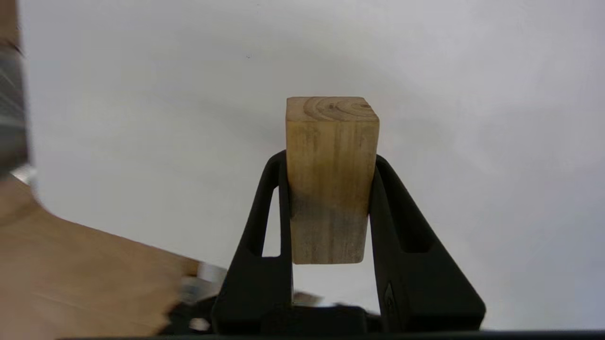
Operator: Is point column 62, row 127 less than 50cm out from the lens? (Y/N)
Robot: Y.
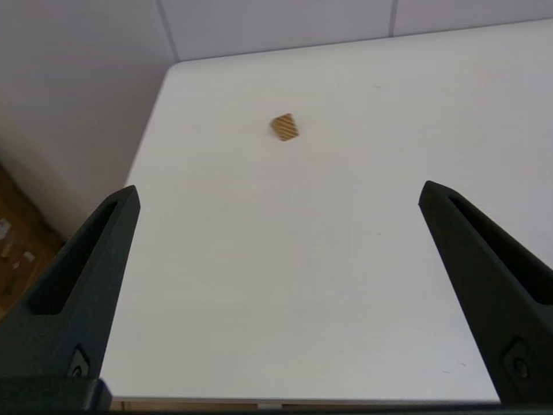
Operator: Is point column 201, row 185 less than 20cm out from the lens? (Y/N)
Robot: N.
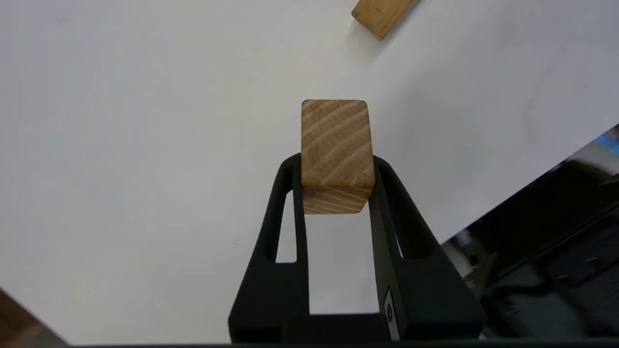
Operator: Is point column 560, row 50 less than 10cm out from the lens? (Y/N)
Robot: N.
